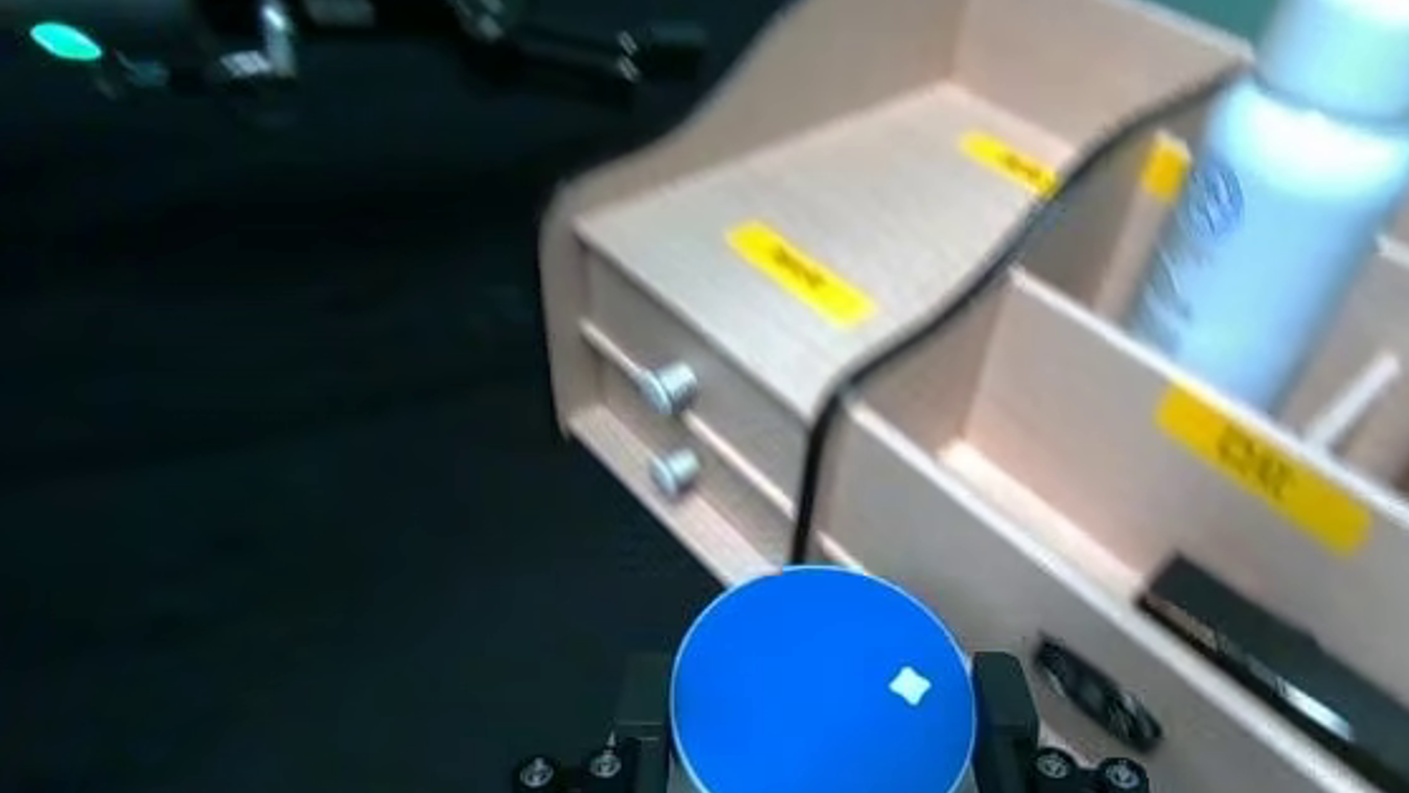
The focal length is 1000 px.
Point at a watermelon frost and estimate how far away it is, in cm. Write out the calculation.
Location: (821, 723)
Endpoints: (669, 740), (975, 725)
Size in the image = sqrt((975 - 669)^2 + (740 - 725)^2) = 306 px
True size ≈ 4.6 cm
Depth = focal length * true size / size in the image = 1000 * 4.6 / 306 = 15.0 cm
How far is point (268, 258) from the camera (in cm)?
40.0
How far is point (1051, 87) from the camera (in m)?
0.352
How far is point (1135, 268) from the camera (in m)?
0.295
